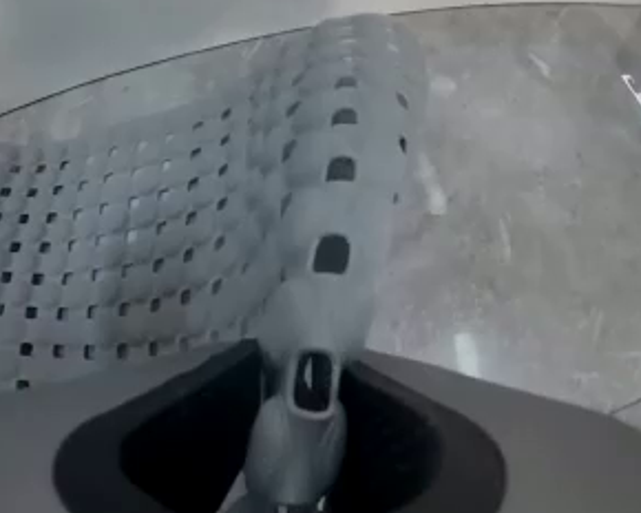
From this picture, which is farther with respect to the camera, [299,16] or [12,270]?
[299,16]

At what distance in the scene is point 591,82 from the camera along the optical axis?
0.683 ft

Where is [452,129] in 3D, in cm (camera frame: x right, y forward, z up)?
(9.3, 21.3, 8.5)

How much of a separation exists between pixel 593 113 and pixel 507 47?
87 millimetres

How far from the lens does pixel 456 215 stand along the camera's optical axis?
203mm

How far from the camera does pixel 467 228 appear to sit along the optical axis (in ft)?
0.656

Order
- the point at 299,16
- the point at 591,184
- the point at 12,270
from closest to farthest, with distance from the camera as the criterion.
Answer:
the point at 12,270, the point at 591,184, the point at 299,16

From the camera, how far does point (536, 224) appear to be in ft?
0.635

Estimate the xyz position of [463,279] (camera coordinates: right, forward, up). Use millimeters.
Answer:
(84, 196, -16)

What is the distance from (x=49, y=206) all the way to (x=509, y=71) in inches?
13.46

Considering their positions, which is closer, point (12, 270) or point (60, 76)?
point (12, 270)

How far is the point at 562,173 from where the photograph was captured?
19.7 cm

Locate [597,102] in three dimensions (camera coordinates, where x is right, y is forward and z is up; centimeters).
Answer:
(22.2, 20.4, 10.7)

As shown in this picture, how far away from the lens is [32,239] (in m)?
0.163

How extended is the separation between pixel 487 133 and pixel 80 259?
268 mm

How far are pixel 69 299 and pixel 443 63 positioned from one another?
0.983ft

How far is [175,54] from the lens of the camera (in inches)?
10.02

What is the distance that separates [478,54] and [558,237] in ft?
0.503

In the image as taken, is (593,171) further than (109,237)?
Yes

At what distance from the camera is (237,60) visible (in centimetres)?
25.4

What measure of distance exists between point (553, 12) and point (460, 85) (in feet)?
0.494

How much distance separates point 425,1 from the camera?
0.229 m

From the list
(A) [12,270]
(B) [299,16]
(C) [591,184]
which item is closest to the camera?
(A) [12,270]
